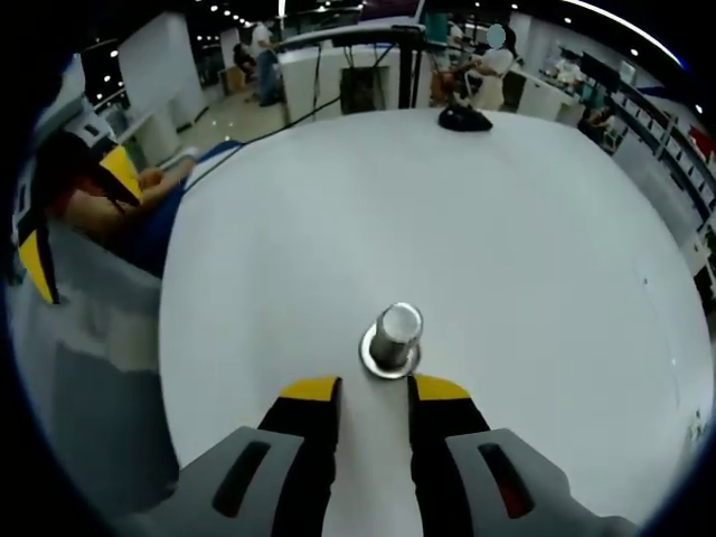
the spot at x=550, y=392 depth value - 0.121 m
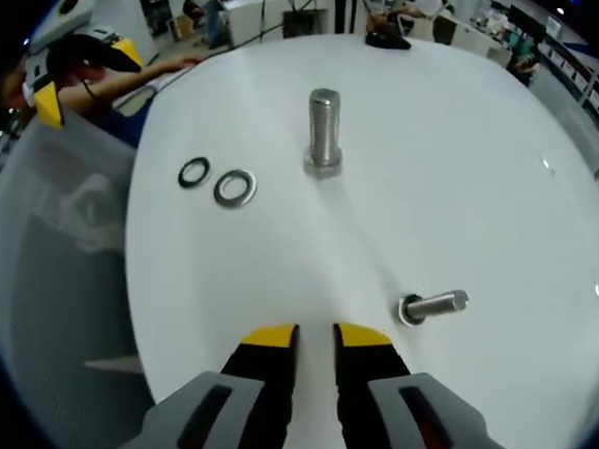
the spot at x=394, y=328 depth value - 0.116 m
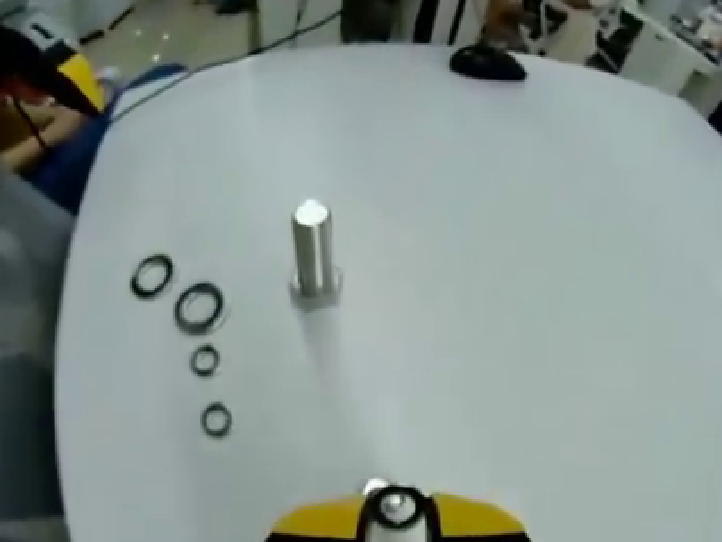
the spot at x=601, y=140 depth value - 0.384 m
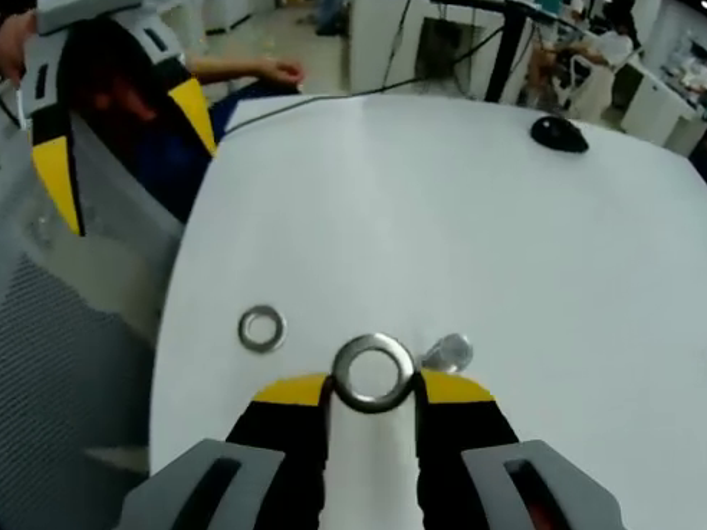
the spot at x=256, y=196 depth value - 0.278 m
